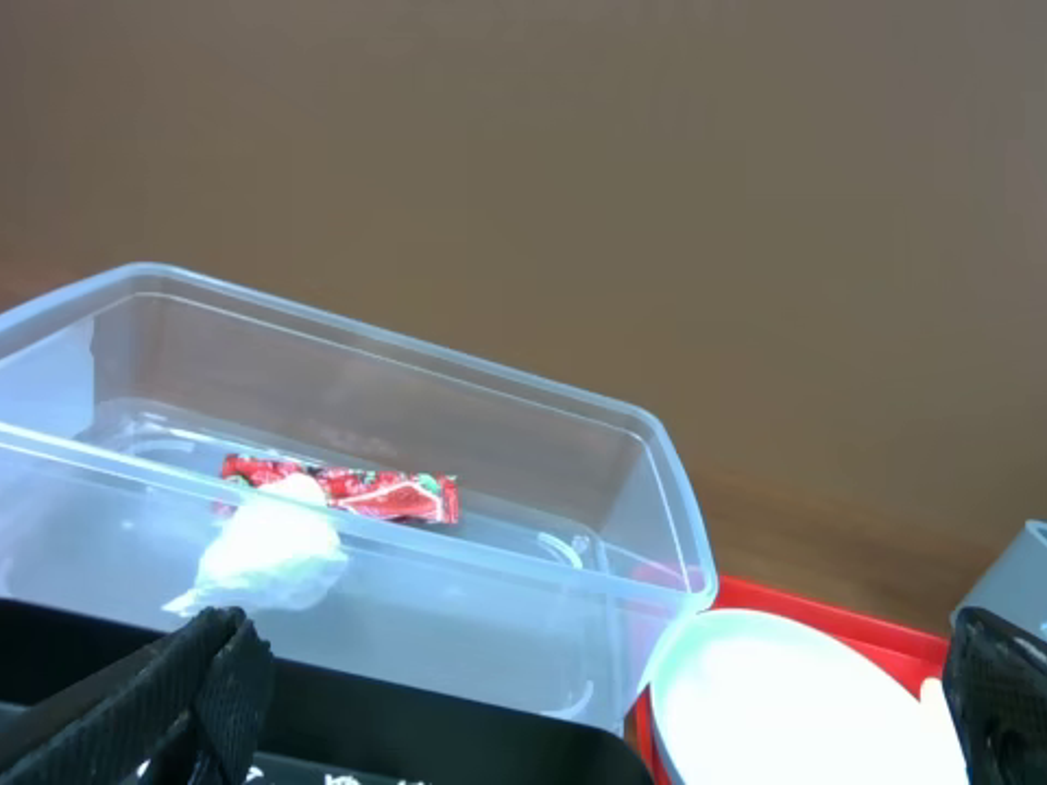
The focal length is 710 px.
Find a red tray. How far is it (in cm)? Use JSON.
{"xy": [904, 650], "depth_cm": 49.1}
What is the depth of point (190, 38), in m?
0.50
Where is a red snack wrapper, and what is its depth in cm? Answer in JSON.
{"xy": [404, 498], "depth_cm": 42.7}
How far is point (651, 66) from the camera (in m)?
0.53
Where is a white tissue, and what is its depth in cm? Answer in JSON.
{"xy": [273, 563], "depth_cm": 26.2}
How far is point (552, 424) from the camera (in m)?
0.44
